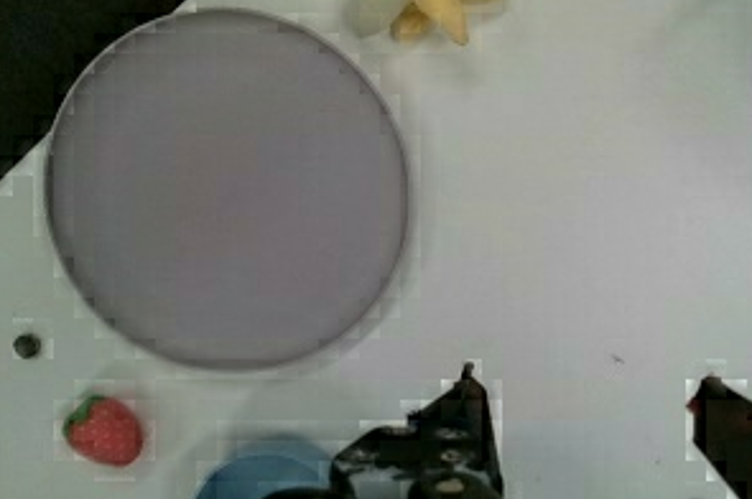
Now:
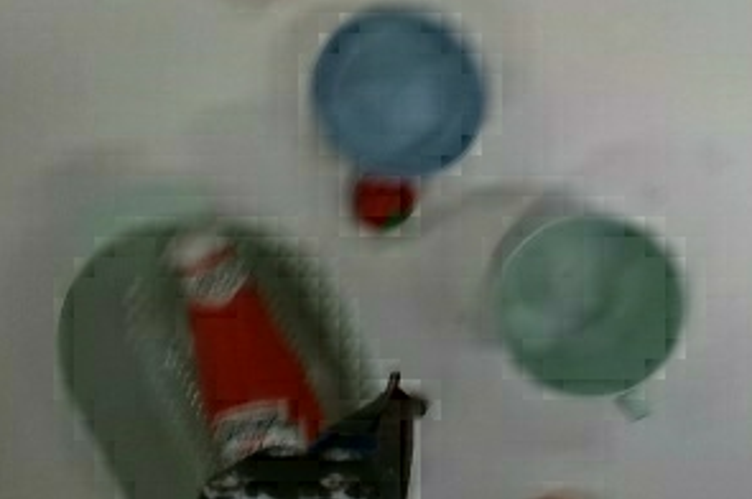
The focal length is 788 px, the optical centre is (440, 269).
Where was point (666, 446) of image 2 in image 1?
out of view
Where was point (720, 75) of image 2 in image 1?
out of view
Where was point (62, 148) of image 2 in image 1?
out of view
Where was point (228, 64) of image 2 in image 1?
out of view
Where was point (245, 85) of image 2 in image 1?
out of view
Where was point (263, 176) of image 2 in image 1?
out of view
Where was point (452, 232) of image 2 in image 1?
out of view
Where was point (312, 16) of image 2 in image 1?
out of view
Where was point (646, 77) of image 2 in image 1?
out of view
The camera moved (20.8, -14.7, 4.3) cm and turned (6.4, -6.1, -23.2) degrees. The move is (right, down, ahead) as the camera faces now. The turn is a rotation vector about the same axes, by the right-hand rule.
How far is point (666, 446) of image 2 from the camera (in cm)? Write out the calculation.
In image 1: out of view, so can't triangulate
Depth ≈ 50.9 cm
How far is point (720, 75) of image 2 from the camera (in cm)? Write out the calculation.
In image 1: out of view, so can't triangulate
Depth ≈ 54.9 cm
